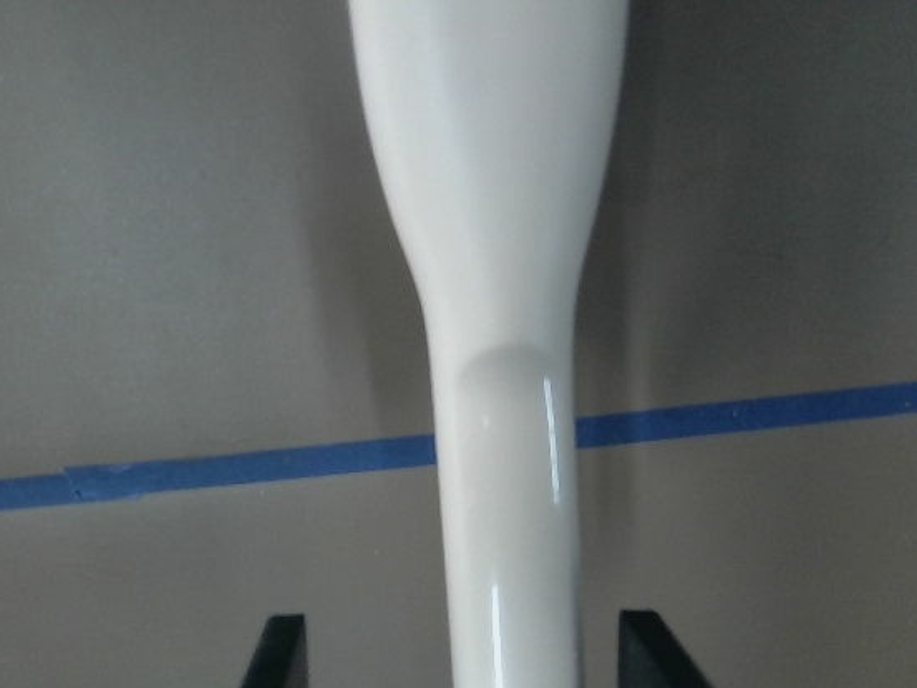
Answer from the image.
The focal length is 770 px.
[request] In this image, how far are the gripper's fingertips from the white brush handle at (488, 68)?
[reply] 11.5 cm.
